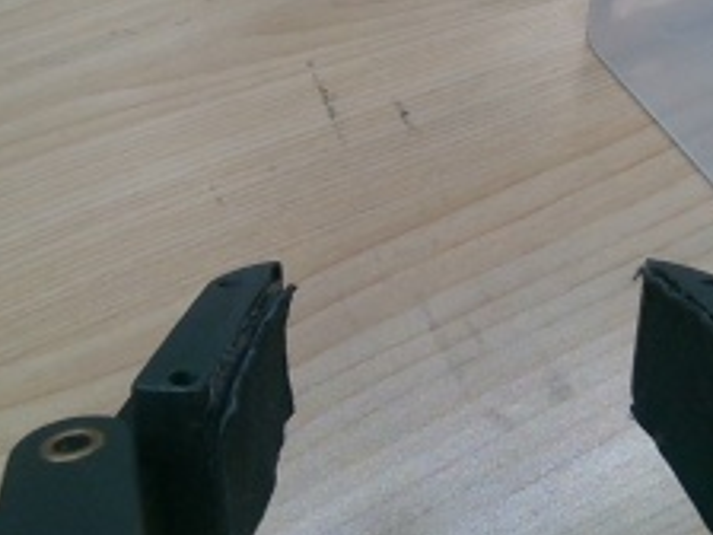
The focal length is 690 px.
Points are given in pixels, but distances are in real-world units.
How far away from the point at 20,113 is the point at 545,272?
0.187 meters

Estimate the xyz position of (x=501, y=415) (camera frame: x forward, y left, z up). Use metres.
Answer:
(0.161, -0.034, -0.035)

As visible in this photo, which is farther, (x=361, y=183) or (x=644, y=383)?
(x=361, y=183)

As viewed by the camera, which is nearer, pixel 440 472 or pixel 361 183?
pixel 440 472

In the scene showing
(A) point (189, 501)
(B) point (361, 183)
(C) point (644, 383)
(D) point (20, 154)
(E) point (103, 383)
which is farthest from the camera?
(D) point (20, 154)

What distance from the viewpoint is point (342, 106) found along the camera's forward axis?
0.223m

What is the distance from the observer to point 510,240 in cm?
18.7

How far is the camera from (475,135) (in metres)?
0.208

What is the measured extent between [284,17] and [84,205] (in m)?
0.098

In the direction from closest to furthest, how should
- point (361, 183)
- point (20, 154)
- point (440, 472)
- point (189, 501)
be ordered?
1. point (189, 501)
2. point (440, 472)
3. point (361, 183)
4. point (20, 154)

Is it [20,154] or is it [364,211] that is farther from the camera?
[20,154]

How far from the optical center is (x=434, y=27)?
0.237m

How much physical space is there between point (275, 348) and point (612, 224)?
125 millimetres

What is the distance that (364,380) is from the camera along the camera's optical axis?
0.172m

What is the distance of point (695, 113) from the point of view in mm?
181

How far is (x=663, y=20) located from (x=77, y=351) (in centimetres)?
18.1

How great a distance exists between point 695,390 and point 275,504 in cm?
10.4

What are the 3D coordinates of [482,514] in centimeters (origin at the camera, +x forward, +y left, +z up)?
(15.0, -2.8, -5.4)

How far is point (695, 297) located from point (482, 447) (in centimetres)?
8.2

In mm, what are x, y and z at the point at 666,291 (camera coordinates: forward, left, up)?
(91, -42, -3)

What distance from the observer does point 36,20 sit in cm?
27.2

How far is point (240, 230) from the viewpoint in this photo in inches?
8.00

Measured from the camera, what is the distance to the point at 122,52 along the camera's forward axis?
255mm
